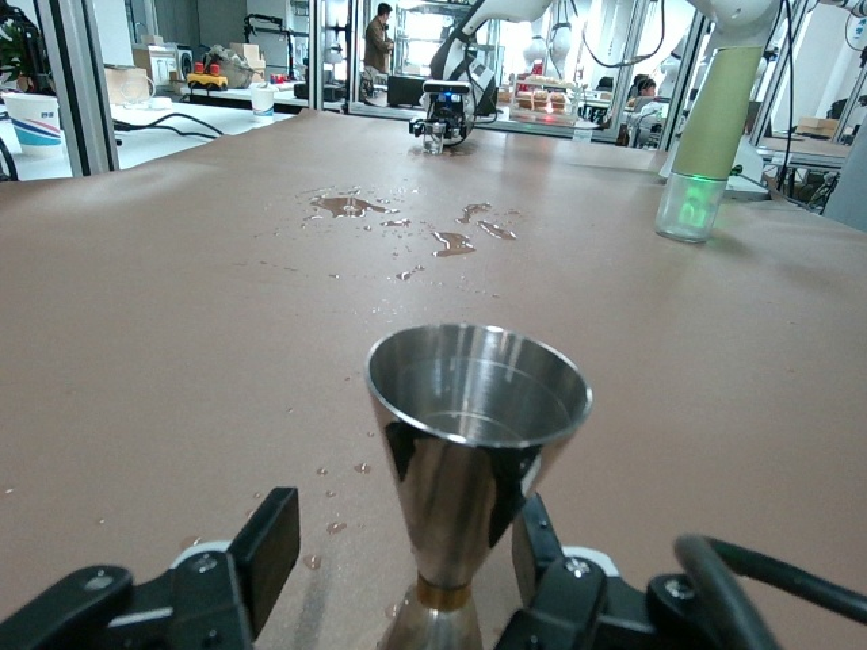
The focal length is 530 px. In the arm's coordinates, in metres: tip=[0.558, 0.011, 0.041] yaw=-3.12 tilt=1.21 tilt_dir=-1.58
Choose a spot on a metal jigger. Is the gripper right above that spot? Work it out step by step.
Metal jigger: at (476, 448)
Spot straight below the gripper: (398, 618)
Gap right in the image ≈ 0.012 m
Gap up in the image ≈ -0.048 m (measured in the arm's xy plane; from this camera angle, the point appears above the landing spot)
Image right, in the arm's axes = (cos(yaw), sin(yaw)) = (cos(-3.12), sin(-3.12)) = (-1.000, -0.022)
Image up, in the arm's axes = (-sin(yaw), cos(yaw)) = (0.022, -1.000)
Move = gap right × image right + gap up × image up = 0.012 × (-1.000, -0.022) + (-0.048) × (0.022, -1.000) = (-0.013, 0.048) m
New position = tip + move = (0.558, 0.011) + (-0.013, 0.048) = (0.545, 0.059) m
Distance to move = √((-0.013)² + 0.048²) = 0.050 m
Lined up (within 0.02 m)? 0.050 ≥ 0.02, so no
